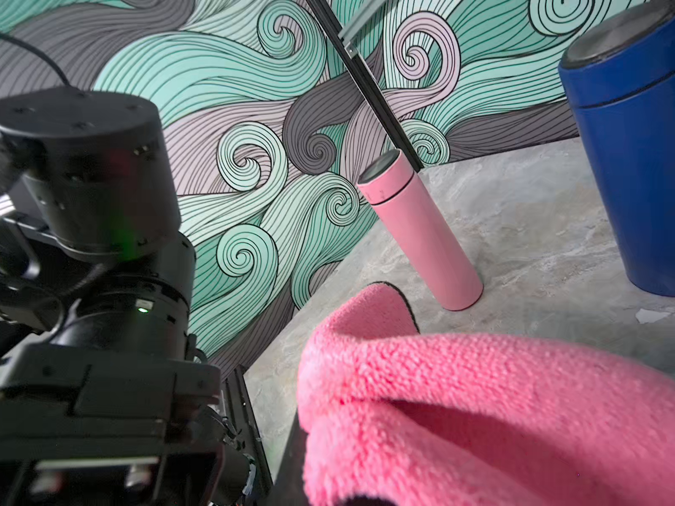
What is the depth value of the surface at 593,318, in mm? 306 millimeters
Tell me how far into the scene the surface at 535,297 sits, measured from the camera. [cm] 36 centimeters
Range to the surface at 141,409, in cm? 8 centimeters
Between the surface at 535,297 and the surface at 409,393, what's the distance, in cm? 38 centimeters
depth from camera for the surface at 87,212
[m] 0.12 meters
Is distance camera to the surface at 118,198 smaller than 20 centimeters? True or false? True
